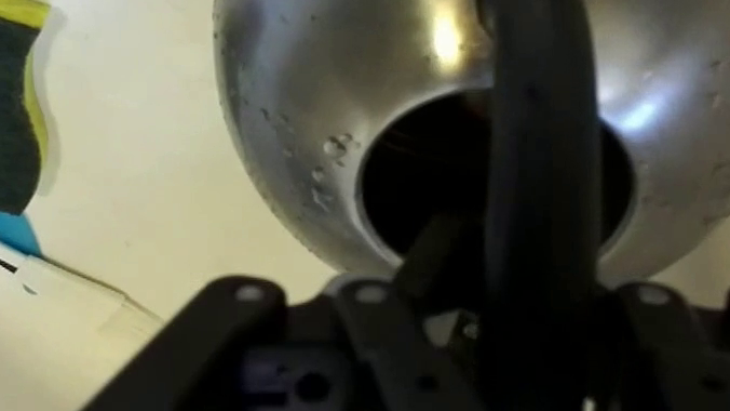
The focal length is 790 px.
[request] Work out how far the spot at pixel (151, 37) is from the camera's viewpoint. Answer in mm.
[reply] 344 millimeters
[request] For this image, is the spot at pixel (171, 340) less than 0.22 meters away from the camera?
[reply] Yes
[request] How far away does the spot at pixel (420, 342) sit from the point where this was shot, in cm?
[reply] 10.8 centimeters
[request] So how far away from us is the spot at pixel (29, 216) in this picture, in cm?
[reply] 42.5 centimeters
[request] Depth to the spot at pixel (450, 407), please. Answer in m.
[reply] 0.094 meters
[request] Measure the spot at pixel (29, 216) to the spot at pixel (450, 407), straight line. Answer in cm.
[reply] 38.4 centimeters
